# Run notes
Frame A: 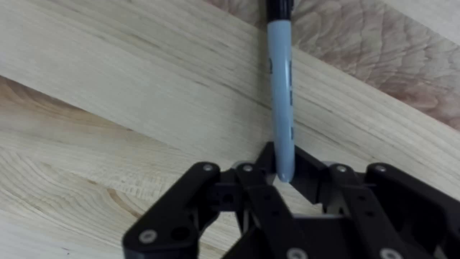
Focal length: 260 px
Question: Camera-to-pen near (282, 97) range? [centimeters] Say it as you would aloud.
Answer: fourteen centimetres

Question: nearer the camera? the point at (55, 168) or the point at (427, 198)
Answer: the point at (427, 198)

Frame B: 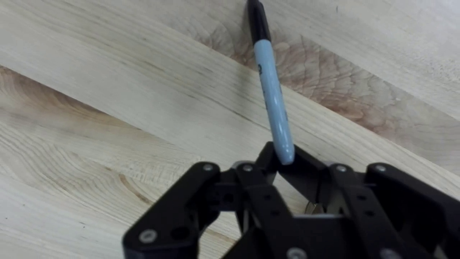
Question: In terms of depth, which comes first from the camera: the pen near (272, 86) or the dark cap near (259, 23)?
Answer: the pen

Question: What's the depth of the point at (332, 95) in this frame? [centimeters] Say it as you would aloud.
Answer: twenty-two centimetres

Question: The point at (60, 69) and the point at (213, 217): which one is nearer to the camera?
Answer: the point at (213, 217)

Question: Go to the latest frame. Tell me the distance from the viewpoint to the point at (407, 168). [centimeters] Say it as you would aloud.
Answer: twenty-four centimetres

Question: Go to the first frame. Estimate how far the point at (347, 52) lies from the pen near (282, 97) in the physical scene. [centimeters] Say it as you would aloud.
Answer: five centimetres

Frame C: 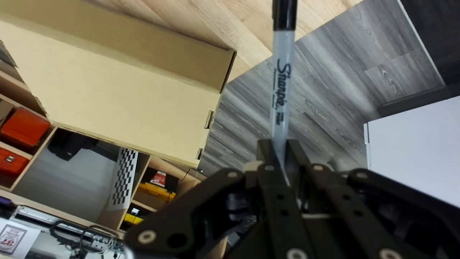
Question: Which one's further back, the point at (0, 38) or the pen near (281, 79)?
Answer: the point at (0, 38)

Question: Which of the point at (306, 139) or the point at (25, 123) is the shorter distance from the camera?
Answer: the point at (306, 139)

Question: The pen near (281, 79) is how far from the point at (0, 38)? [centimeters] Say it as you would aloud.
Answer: thirty-nine centimetres

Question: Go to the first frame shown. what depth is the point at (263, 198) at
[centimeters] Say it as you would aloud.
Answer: ten centimetres

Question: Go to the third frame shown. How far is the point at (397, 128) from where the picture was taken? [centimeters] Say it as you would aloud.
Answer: one hundred forty-one centimetres

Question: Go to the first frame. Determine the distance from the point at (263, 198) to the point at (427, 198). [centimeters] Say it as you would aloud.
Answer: seven centimetres

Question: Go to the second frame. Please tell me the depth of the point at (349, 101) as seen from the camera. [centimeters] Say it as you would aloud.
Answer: twenty-two centimetres

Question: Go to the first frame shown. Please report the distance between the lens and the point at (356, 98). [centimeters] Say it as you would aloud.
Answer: sixteen centimetres

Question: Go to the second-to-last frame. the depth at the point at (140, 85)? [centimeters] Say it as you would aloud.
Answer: twenty-one centimetres

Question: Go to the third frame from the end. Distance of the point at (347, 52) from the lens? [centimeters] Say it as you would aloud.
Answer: fifteen centimetres

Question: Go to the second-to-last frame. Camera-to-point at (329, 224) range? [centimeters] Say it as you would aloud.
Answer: nine centimetres

